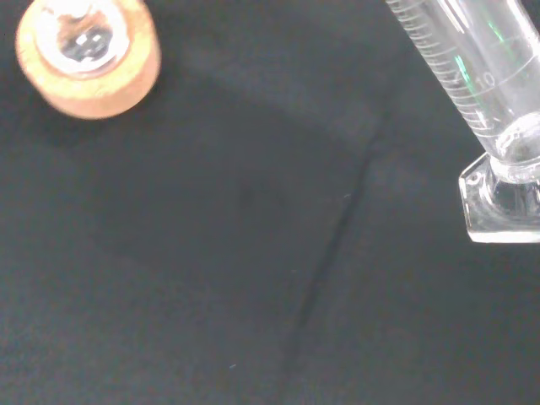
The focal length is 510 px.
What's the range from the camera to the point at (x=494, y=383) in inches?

12.6 in

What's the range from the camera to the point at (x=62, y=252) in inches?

12.4 in

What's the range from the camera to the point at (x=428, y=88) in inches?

14.2 in

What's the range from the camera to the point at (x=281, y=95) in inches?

13.8 in

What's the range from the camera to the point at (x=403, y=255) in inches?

13.1 in

